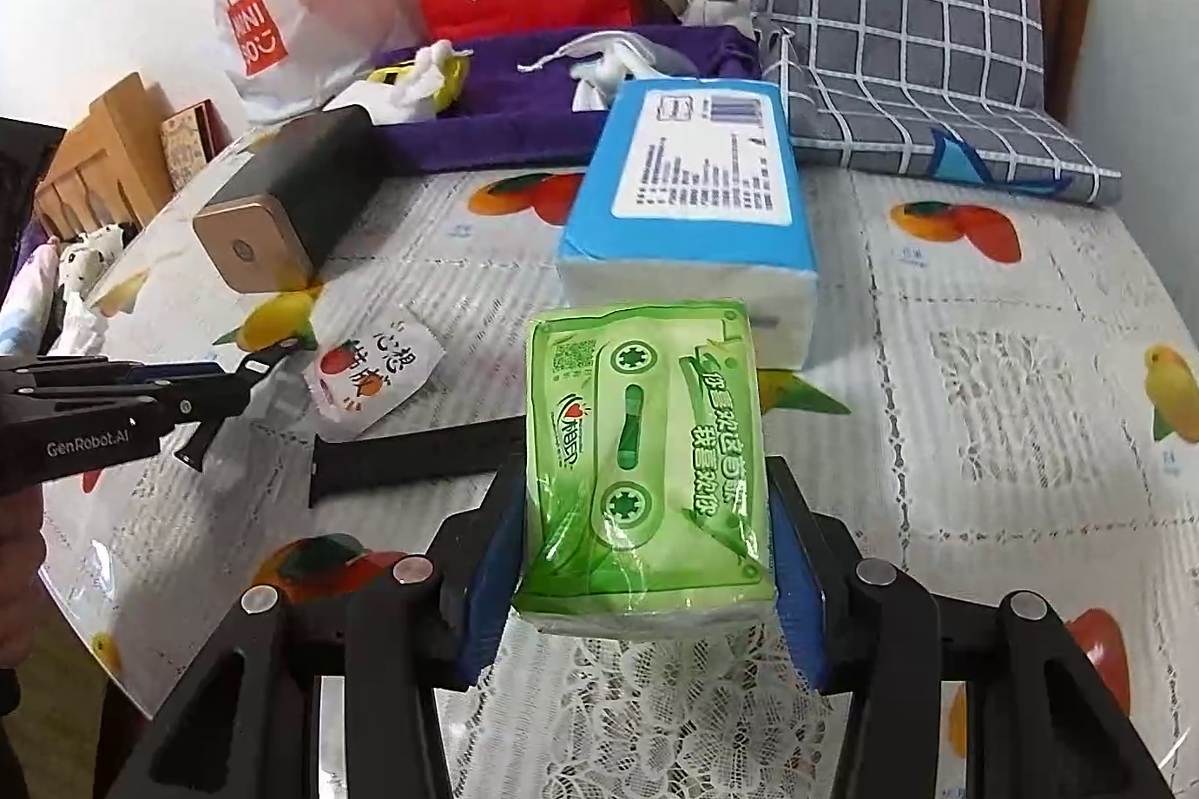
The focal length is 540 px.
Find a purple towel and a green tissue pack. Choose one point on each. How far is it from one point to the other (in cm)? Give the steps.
Purple towel: pixel (505, 115), depth ~ 30.9 cm
Green tissue pack: pixel (645, 452), depth ~ 10.5 cm
Offset across the image ~ 18.2 cm
Depth offset = 30.9 - 10.5 = 20.4 cm
Straight-line distance = sqrt(offset across the image**2 + depth offset**2) = sqrt(18.2**2 + 20.4**2) = 27.3 cm
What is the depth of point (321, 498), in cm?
17.7
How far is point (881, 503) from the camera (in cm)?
16.3
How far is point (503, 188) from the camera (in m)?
0.316
